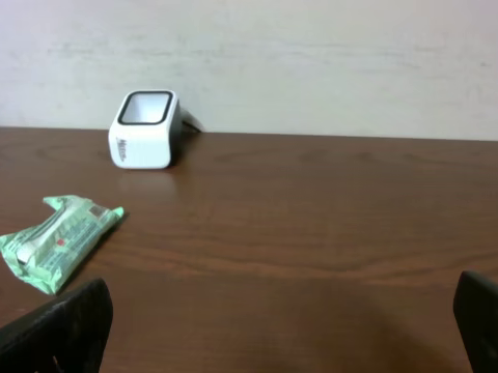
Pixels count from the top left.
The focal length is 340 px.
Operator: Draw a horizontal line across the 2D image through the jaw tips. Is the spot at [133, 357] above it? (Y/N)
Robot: N
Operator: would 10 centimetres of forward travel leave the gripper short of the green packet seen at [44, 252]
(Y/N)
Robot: Y
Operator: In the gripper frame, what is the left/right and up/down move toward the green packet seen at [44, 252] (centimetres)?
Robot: left 20.8 centimetres, then down 10.6 centimetres
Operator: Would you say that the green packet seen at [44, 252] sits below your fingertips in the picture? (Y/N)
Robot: N
